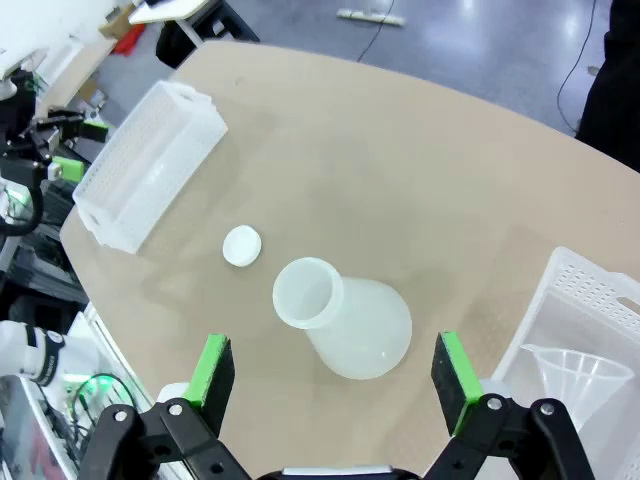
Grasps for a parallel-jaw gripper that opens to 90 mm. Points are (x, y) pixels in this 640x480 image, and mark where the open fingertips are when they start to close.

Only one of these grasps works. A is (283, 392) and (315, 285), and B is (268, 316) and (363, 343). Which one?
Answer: B

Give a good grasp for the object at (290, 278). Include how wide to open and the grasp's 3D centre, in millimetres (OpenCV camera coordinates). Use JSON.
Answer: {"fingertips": [[293, 349], [365, 268]], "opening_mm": 77, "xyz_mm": [4, 46, 254]}

